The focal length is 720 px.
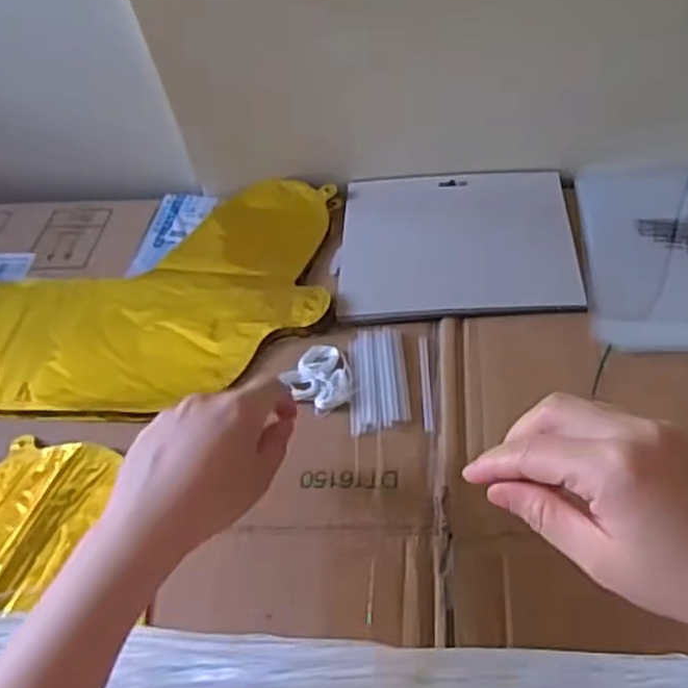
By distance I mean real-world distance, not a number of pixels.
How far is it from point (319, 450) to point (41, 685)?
21.8 cm

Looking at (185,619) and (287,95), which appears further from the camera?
(287,95)

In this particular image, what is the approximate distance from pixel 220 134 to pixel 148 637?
0.428 metres

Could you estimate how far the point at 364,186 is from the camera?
659 mm

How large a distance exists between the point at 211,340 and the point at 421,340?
0.515 ft

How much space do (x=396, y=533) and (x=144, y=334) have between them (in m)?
0.254

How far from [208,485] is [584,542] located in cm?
18.3

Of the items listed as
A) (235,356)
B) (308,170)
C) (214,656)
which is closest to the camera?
(214,656)

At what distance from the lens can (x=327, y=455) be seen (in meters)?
0.494

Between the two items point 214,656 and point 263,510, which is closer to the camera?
point 214,656

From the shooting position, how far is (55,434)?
54.1cm

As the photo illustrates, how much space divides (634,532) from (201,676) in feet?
0.847

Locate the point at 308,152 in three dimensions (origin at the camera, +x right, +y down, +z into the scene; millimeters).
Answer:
(-28, -188, 697)

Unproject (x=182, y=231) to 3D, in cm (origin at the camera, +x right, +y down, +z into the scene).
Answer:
(-13.7, -10.4, 66.9)

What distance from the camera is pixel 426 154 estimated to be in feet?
2.310

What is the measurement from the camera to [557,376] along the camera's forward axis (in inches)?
19.70

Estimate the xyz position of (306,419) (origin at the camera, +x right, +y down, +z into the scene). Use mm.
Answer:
(-20, 50, 513)

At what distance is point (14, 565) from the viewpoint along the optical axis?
481 mm

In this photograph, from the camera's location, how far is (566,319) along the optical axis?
21.04 inches

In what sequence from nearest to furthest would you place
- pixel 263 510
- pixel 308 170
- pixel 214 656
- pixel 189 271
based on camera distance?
pixel 214 656, pixel 263 510, pixel 189 271, pixel 308 170

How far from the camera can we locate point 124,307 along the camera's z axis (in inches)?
23.61

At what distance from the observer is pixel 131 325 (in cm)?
58.6

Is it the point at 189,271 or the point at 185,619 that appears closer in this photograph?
the point at 185,619
